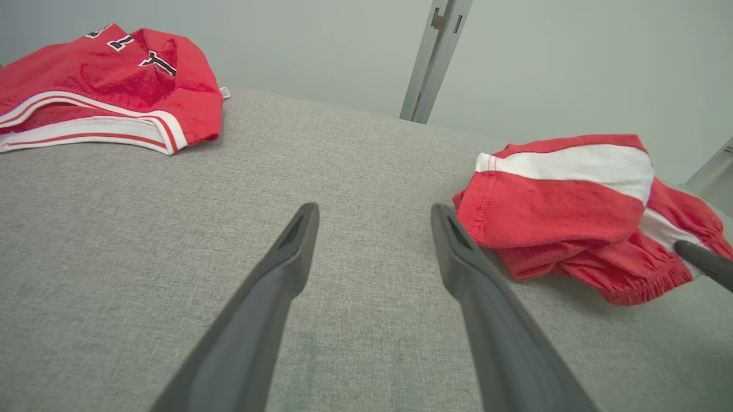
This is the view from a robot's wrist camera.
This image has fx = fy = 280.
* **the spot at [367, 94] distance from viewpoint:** 0.685 m
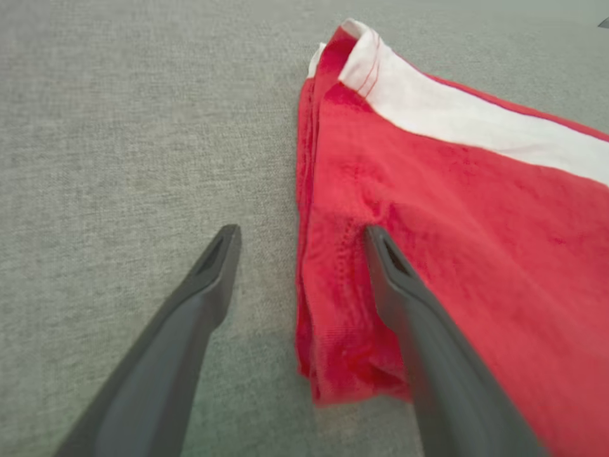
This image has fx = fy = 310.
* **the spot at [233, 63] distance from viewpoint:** 0.152 m
